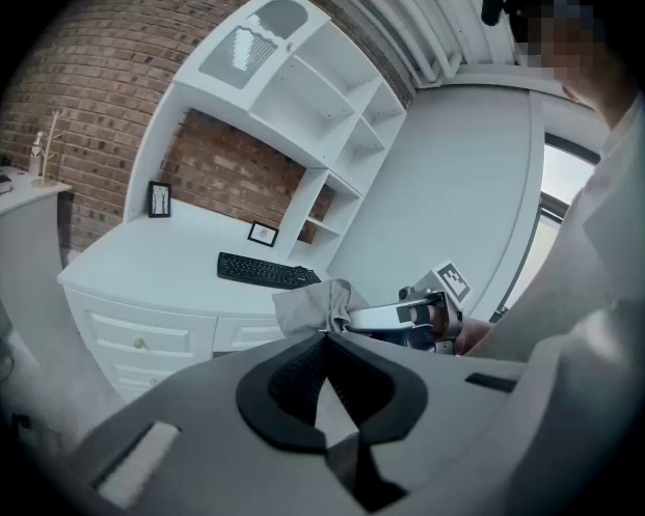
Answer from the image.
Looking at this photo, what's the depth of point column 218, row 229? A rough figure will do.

~72 cm

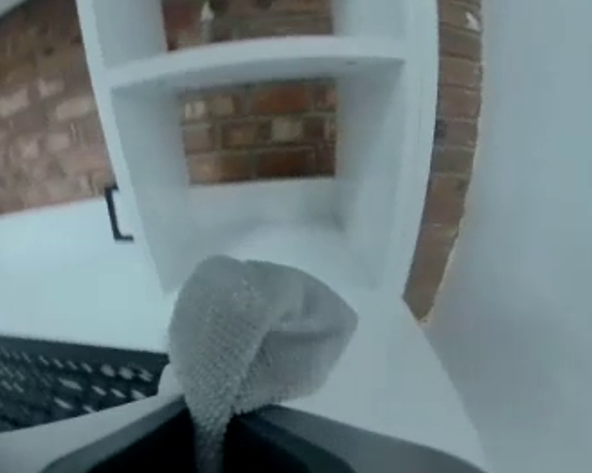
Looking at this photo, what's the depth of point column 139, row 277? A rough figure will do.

~35 cm

